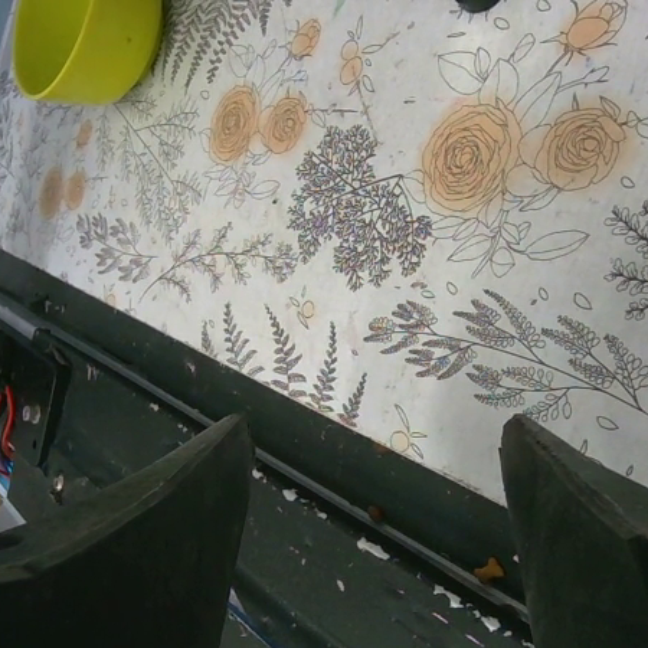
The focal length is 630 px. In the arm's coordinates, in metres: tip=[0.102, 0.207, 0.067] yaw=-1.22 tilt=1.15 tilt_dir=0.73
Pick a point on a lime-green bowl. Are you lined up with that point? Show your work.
Lime-green bowl: at (87, 42)
Where the gripper would land, going straight down: (509, 429)
Offset right in the image ≈ -0.209 m
Offset up in the image ≈ 0.202 m
Image right, in the arm's axes = (cos(yaw), sin(yaw)) = (cos(-1.22), sin(-1.22)) = (0.344, -0.939)
Image up, in the arm's axes = (-sin(yaw), cos(yaw)) = (0.939, 0.344)
Move = offset right × image right + offset up × image up = -0.209 × (0.344, -0.939) + 0.202 × (0.939, 0.344) = (0.118, 0.266) m
New position = tip + move = (0.102, 0.207) + (0.118, 0.266) = (0.220, 0.473) m
Length of the move = √(0.118² + 0.266²) = 0.291 m
Lined up (within 0.02 m)? 0.291 ≥ 0.02, so no
